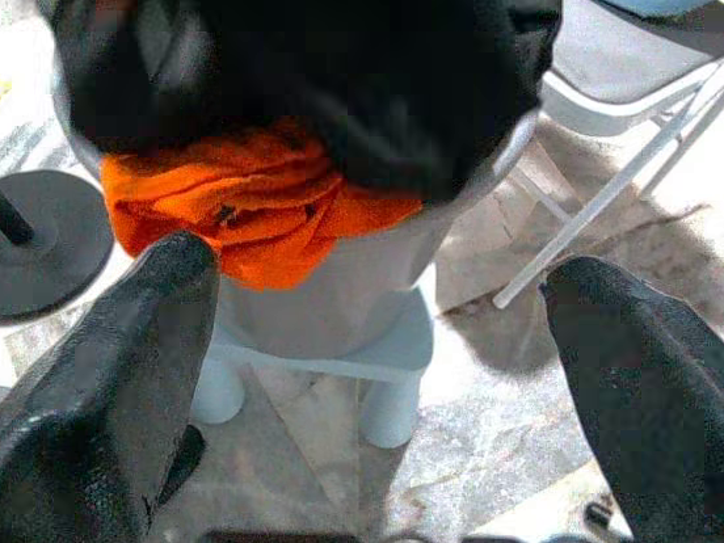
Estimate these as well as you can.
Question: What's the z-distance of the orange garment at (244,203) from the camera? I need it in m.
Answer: 0.23 meters

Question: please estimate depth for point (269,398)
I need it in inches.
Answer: 32 inches

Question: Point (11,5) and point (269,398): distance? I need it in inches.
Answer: 43 inches

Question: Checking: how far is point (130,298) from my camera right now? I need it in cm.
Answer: 7 centimeters

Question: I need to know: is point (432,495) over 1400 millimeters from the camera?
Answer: no

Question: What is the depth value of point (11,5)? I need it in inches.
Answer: 46 inches

